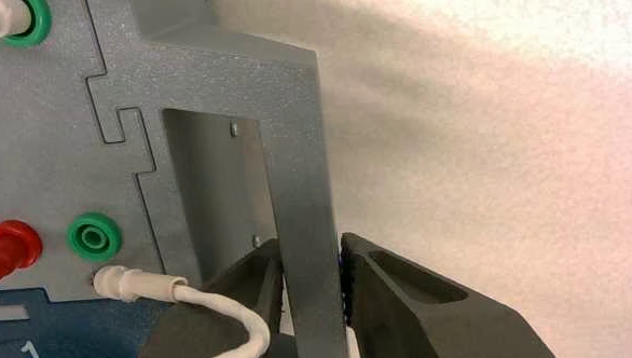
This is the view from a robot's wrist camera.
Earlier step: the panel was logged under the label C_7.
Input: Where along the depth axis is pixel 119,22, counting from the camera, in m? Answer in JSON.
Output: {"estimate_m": 0.100}
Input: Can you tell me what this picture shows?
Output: A dark gripper is closed around the grey handle of a panel with green and red round sockets and a white cable, beside a pale surface.
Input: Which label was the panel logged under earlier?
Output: C_7
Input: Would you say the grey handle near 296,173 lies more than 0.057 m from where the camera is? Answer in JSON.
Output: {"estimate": true}
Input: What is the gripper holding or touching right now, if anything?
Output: A grey handle-like bar
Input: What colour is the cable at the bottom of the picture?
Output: The cable is white.
